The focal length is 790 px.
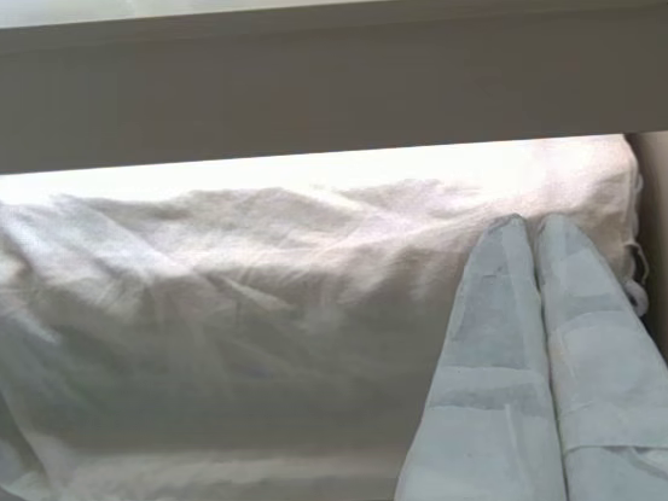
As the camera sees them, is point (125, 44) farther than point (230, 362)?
No

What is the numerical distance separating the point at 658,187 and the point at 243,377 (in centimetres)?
46.3

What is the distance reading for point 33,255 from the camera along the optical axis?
872 millimetres

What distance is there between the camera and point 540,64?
48.3 cm

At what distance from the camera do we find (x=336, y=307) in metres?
0.79

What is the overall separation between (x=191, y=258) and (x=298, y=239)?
111 millimetres

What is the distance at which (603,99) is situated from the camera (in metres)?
0.50

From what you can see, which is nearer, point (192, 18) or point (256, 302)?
point (192, 18)

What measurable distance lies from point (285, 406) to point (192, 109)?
15.55 inches

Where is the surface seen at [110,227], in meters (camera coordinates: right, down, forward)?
(-0.227, -0.022, 0.876)

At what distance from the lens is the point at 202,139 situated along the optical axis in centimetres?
55.2

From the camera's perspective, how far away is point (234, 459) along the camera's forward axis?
0.85 m

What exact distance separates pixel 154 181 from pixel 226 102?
1.211ft

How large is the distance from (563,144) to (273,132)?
378 millimetres

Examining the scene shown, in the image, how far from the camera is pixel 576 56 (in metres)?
0.48

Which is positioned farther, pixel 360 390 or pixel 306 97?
pixel 360 390

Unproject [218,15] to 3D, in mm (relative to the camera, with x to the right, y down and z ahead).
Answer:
(-65, -138, 488)

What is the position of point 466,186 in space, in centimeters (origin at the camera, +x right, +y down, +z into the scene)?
(13.4, -6.3, 77.8)

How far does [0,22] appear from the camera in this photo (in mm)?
522

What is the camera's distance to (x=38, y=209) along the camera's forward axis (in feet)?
2.94

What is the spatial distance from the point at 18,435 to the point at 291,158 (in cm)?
41.6
